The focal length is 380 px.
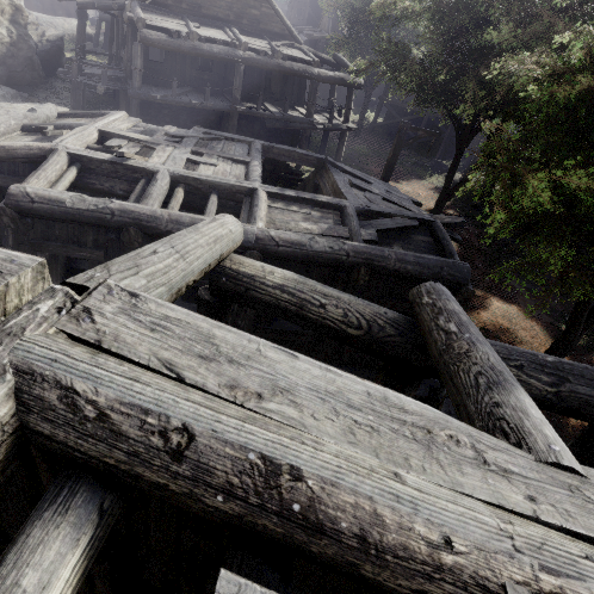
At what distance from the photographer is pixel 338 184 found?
10571 mm

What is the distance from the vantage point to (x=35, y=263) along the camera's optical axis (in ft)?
5.95

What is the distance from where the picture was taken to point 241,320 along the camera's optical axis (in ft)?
26.4

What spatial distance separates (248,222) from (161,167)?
2.54m

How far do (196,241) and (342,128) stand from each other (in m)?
20.8

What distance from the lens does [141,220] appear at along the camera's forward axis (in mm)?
6693

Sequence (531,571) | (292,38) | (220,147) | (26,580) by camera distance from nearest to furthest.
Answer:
(26,580)
(531,571)
(220,147)
(292,38)

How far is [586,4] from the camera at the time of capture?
14.4 meters

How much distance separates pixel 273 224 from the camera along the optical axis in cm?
817

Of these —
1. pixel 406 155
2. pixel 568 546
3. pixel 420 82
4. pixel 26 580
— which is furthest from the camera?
pixel 406 155

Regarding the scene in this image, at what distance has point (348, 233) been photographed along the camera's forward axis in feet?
27.4

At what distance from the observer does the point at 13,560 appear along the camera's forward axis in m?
1.09

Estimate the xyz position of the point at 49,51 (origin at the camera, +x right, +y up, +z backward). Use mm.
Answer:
(-15739, 15600, -22671)

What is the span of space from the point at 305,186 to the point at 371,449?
15.2 m

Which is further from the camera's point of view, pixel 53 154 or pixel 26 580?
pixel 53 154

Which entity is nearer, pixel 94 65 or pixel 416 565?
pixel 416 565

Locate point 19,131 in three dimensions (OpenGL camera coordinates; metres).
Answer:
(-7.37, 4.40, -9.50)

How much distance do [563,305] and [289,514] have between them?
60.9 ft

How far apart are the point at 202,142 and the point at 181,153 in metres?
1.98

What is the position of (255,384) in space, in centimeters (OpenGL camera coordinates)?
(-17, -36, -158)

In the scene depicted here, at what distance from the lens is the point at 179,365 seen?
60.7 inches

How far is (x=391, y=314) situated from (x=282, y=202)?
18.3 ft

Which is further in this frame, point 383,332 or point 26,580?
point 383,332
